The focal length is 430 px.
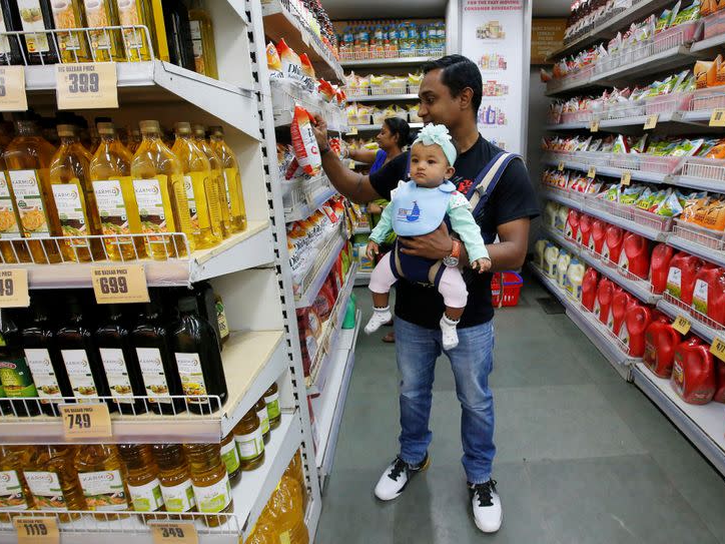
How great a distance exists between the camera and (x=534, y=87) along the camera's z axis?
17.1 feet

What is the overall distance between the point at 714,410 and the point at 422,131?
2186 millimetres

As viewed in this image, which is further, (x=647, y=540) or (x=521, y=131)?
(x=521, y=131)

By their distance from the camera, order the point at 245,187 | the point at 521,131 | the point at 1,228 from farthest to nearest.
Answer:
the point at 521,131
the point at 245,187
the point at 1,228

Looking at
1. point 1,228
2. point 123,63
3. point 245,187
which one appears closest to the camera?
point 123,63

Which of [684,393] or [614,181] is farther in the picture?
[614,181]

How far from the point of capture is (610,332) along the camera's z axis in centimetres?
318

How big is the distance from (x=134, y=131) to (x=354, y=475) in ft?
5.94

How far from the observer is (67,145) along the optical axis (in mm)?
1045

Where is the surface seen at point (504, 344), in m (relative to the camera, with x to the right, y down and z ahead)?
(1.11, 0.57, 3.43)

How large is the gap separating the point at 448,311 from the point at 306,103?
114 cm

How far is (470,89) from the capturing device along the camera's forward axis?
152 cm

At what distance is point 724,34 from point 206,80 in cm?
259

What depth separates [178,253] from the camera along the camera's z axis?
3.47 feet

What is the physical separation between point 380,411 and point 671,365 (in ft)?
5.71

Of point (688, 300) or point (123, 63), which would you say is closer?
point (123, 63)

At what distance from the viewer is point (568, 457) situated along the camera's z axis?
7.33 feet

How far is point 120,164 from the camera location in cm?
105

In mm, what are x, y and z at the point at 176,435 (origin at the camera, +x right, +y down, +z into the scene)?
(-467, 411, 1085)

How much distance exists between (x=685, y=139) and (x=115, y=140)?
310 centimetres

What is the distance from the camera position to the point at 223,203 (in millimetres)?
1285

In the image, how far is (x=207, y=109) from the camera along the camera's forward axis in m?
1.13

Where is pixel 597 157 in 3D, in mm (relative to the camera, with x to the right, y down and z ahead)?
(1870, -909, 3503)
